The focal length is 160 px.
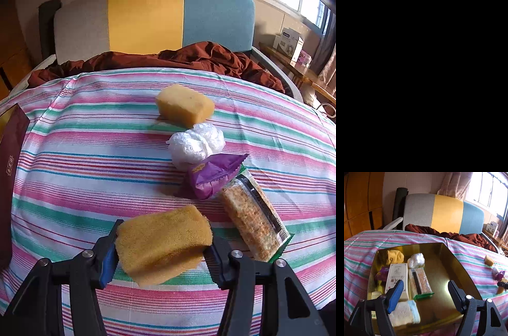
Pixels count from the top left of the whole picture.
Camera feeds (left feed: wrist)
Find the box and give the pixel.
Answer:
[2,186]

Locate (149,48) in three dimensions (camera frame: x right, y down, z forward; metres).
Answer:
(-0.085, -0.628, 0.655)

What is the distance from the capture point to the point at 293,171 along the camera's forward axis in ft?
0.628

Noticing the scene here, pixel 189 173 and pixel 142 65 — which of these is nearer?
pixel 189 173

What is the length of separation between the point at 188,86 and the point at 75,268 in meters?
0.313

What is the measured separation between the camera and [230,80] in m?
0.306

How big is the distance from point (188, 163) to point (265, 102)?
0.879ft

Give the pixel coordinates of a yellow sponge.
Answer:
(163, 243)

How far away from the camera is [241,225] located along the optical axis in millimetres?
135

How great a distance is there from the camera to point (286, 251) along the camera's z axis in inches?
5.12

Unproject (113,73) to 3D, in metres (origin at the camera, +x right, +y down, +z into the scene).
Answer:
(-0.120, -0.218, 0.300)

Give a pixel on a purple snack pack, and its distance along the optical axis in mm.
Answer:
[213,176], 122 mm

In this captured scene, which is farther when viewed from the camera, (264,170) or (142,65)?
(142,65)

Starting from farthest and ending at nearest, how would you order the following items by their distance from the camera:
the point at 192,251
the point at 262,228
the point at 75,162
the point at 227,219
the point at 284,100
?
the point at 284,100 > the point at 75,162 > the point at 227,219 > the point at 262,228 > the point at 192,251

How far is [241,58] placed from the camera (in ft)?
1.469

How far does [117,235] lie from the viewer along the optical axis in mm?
91

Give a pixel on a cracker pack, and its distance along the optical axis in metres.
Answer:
(256,217), 0.134 metres

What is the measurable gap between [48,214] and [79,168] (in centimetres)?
6.9

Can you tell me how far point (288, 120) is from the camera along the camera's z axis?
257 mm

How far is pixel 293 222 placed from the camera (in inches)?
5.91
